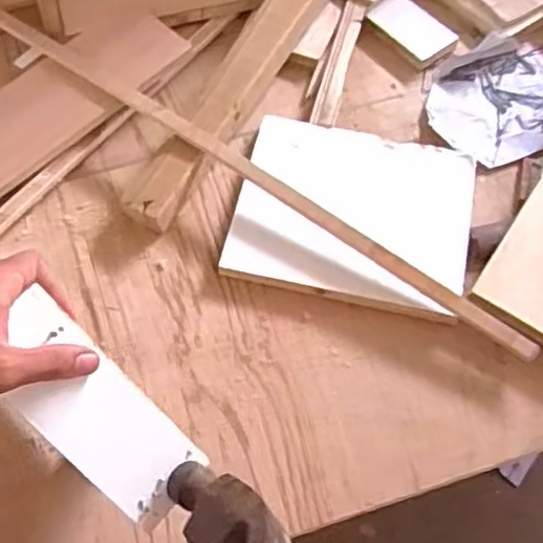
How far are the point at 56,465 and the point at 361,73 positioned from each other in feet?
1.816

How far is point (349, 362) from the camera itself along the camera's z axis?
0.648 meters

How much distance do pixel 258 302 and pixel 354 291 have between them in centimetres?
9.4

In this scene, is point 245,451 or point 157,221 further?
point 157,221

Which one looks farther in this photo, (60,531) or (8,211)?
(8,211)

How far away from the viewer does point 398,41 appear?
33.47 inches

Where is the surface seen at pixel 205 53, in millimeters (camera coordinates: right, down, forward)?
(-82, -270, 861)

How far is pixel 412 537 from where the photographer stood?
4.458ft

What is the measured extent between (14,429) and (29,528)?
86mm

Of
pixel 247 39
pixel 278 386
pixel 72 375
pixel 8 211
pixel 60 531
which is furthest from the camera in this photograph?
pixel 247 39

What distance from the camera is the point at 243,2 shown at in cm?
84.6

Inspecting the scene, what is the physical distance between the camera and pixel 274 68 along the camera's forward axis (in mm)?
790

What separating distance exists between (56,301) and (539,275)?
0.454 metres

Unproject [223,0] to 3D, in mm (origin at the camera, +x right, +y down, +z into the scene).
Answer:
(-59, -331, 851)

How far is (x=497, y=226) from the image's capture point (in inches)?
28.22

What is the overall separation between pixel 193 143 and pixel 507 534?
3.377 feet

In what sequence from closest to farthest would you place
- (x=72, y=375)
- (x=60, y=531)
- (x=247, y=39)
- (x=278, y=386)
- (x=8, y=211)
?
1. (x=72, y=375)
2. (x=60, y=531)
3. (x=278, y=386)
4. (x=8, y=211)
5. (x=247, y=39)

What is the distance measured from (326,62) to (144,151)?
0.236 metres

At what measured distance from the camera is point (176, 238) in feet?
2.321

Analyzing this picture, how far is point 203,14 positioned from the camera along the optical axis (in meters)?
0.851

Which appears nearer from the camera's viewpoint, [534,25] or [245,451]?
[245,451]

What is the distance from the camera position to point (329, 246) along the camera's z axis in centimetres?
67.9

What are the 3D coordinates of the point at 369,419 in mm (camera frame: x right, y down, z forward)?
(87, 134, 620)
